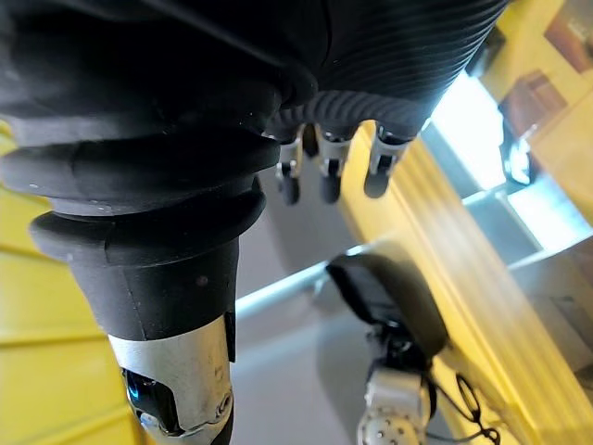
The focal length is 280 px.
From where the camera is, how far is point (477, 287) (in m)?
0.31

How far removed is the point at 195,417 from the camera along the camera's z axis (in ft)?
0.28

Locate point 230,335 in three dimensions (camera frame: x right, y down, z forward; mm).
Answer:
(-19, 31, 88)

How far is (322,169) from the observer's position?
172 millimetres

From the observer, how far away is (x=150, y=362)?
0.07m

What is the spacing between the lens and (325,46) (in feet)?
0.21

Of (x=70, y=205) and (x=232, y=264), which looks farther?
(x=232, y=264)

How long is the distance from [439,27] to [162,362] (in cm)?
11.0

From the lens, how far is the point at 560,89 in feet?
1.56

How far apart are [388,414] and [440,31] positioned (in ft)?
1.39

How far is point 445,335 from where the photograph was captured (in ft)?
1.31

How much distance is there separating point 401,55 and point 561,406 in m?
0.38

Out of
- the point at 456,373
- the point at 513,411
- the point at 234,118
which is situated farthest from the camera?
the point at 456,373

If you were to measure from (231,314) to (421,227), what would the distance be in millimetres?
307

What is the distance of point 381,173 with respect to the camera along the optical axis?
0.557 feet

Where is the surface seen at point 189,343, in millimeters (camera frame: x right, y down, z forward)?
(-27, 29, 76)

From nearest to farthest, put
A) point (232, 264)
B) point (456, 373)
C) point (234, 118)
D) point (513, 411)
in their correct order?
point (234, 118) → point (232, 264) → point (513, 411) → point (456, 373)

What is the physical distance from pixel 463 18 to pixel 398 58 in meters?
0.02

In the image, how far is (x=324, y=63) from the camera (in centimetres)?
7.1

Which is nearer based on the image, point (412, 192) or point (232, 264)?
point (232, 264)

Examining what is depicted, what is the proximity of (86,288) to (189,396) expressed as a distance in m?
0.04

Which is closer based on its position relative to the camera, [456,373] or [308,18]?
[308,18]

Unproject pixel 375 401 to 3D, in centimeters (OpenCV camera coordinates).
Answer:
(11.7, 22.7, 38.2)
